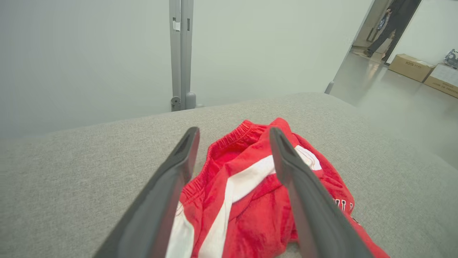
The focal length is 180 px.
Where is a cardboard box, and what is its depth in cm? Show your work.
Pixel: (409, 66)
Endpoints: (408, 76), (415, 58)
Apparent span = sqrt((415 - 408)**2 + (76 - 58)**2) = 19 px
Actual span ~ 26.3 cm
Distance from the camera = focal length * actual span / apparent span = 180 * 26.3 / 19 = 249.2 cm
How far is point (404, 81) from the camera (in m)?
2.311
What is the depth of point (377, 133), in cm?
40.4
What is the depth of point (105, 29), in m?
0.399
